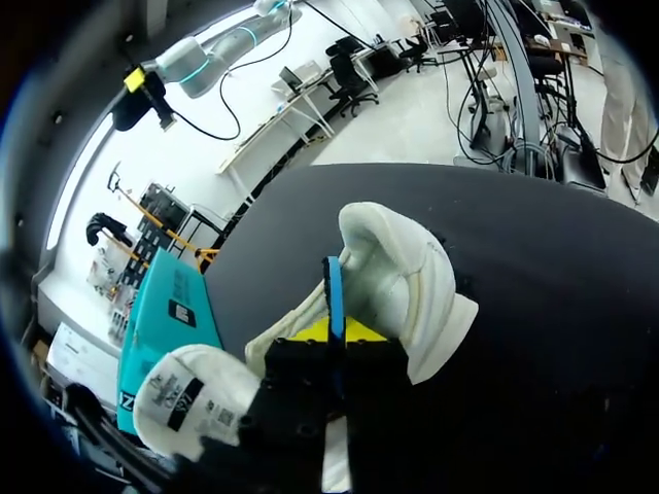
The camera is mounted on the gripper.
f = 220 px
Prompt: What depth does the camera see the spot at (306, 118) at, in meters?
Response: about 3.00 m

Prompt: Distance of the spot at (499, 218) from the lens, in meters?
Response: about 0.17 m

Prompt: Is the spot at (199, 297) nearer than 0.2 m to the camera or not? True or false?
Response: false

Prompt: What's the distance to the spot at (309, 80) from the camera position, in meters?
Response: about 2.75 m

